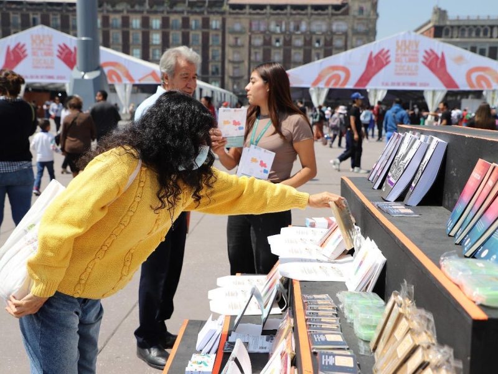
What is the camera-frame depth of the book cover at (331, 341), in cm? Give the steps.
Edges: (310, 342), (344, 340)
True span parallel to the image plane ≈ 10.9 cm
Span in pixels = √((344 - 310)² + (342 - 340)²) = 34 px
Focal length ≈ 490 px
Distance from the camera = focal length · true span / span in pixels = 490 · 10.9 / 34 = 157.1 cm
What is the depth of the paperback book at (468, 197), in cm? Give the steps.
Edges: (486, 161), (447, 234)
True span parallel to the image plane ≈ 27.6 cm
Span in pixels = √((486 - 447)² + (234 - 161)²) = 83 px
Distance from the camera = focal length · true span / span in pixels = 490 · 27.6 / 83 = 162.9 cm
